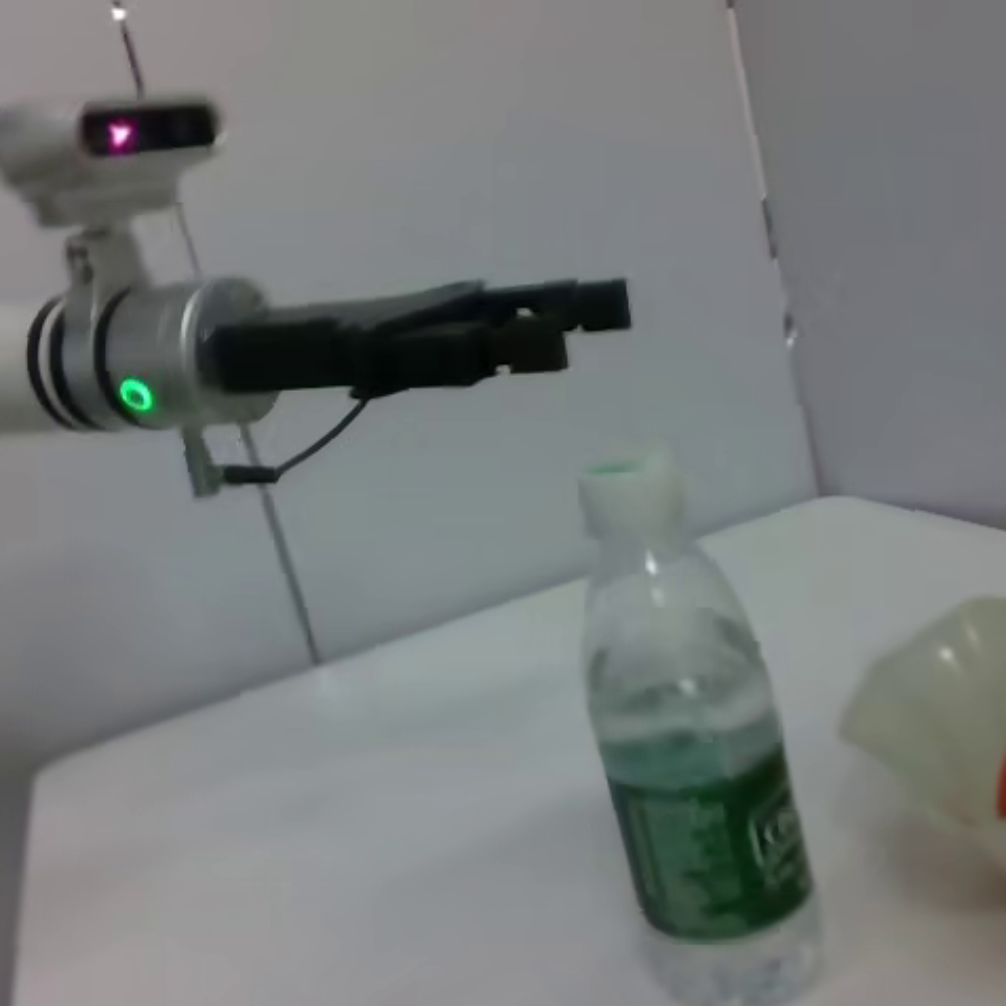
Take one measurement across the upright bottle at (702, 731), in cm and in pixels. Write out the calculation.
Real size ≈ 5.7 cm
Endpoints: (601, 757), (777, 713)
Size in the image = √((777 − 601)² + (757 − 713)²) = 181 px
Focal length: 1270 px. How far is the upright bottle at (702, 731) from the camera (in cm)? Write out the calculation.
Distance = focal length × real size ÷ size in the image = 1270 × 5.7 ÷ 181 = 40.0 cm
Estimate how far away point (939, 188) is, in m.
0.767
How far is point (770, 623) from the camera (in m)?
0.745
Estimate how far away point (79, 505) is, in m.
0.811
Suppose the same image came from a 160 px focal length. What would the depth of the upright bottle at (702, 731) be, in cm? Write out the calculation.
Distance = focal length × real size ÷ size in the image = 160 × 5.7 ÷ 181 = 5.0 cm
